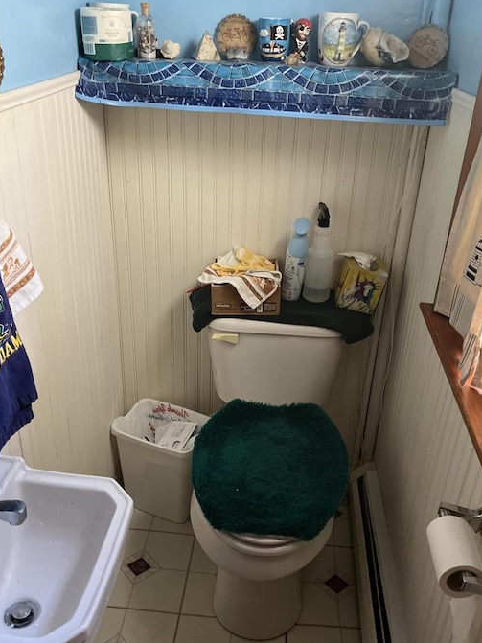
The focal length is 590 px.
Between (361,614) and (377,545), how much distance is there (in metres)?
0.19

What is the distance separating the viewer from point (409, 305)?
171cm

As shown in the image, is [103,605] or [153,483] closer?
[103,605]

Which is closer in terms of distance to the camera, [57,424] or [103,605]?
[103,605]

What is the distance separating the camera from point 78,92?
1.50m

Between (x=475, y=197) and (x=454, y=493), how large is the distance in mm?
559

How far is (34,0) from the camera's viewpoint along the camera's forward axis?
48.9 inches

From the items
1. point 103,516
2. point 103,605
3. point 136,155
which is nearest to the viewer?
point 103,605

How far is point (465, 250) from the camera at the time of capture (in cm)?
112

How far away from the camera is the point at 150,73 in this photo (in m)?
1.50

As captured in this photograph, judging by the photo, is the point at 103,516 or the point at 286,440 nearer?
the point at 103,516

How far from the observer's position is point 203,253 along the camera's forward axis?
1861 mm

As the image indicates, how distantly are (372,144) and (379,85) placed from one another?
228 millimetres

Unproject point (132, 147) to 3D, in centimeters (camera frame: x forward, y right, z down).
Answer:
(174, -31, -50)

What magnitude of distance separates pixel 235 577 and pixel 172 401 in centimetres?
71

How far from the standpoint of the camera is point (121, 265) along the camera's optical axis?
6.22 ft

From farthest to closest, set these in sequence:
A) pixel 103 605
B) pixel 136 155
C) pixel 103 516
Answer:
pixel 136 155, pixel 103 516, pixel 103 605

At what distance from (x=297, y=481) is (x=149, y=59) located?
1.12 metres

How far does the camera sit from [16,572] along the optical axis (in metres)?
1.11

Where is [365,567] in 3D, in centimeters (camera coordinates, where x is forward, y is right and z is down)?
(165, 36, 70)

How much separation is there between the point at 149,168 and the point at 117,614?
4.26 feet

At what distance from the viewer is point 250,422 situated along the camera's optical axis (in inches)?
65.5

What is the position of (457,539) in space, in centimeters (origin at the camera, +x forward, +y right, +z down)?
(91, 34, 34)
